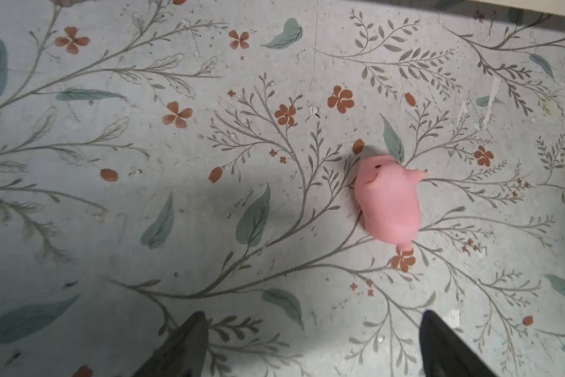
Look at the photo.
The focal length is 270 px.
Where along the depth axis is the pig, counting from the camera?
About 136 mm.
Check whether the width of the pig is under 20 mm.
no
